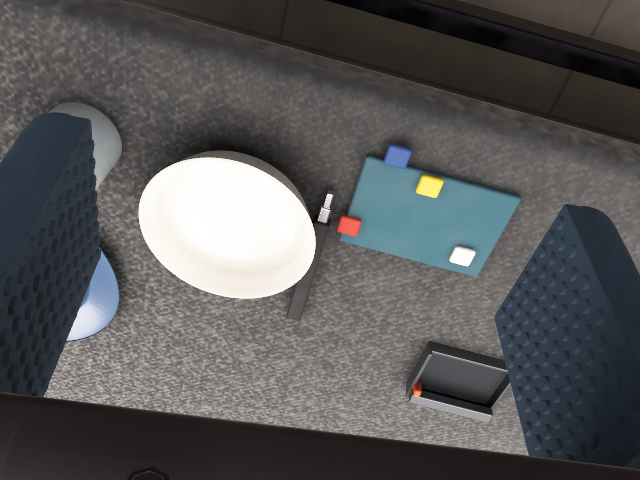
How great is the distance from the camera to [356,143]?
514 mm

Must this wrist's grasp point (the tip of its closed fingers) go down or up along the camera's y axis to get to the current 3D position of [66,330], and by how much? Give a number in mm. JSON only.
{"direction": "down", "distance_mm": 20}

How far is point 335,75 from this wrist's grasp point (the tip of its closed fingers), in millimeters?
382

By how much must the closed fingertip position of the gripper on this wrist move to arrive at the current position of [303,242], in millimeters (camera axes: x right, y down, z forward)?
(-15, 4, 426)

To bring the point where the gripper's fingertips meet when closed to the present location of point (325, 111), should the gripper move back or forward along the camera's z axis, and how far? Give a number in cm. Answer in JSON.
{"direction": "forward", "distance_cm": 36.8}

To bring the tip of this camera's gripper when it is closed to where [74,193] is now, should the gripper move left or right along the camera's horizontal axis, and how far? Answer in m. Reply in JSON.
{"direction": "left", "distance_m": 0.045}

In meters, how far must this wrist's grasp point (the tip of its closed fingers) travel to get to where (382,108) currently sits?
0.378

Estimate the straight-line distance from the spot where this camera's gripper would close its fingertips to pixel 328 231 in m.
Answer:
0.450

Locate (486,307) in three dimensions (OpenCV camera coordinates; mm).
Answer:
(171, 69, 616)

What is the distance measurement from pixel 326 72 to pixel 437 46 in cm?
82.8

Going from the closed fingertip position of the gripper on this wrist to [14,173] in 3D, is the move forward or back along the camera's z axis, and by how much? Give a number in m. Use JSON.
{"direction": "back", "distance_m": 0.035}

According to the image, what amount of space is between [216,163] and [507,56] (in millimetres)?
900

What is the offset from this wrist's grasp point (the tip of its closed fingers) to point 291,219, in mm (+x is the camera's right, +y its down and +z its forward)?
(-27, -17, 430)

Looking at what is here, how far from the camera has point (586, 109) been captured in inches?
50.43

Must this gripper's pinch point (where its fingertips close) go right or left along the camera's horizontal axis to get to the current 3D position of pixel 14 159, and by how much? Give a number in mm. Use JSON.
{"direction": "left", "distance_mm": 51}

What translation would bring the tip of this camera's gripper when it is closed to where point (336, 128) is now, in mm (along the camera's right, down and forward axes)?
(14, -92, 377)

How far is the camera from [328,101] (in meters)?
0.493

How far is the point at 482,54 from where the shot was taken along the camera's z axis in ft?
4.058

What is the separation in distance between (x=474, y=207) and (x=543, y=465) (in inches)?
18.75

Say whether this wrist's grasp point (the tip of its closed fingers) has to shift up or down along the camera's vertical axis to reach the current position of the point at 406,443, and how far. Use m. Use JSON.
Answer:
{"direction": "down", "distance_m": 0.025}
